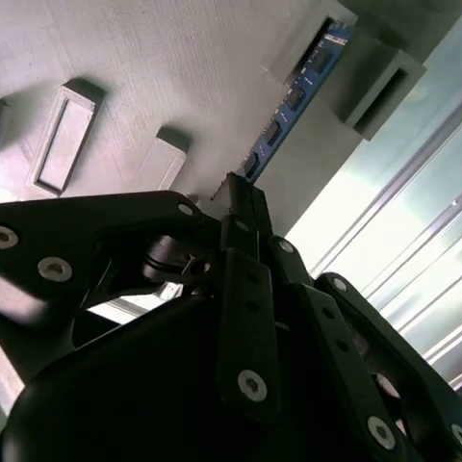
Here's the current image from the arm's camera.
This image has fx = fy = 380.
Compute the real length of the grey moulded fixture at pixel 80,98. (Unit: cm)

6.0

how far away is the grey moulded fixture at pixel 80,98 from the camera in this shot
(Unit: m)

0.170

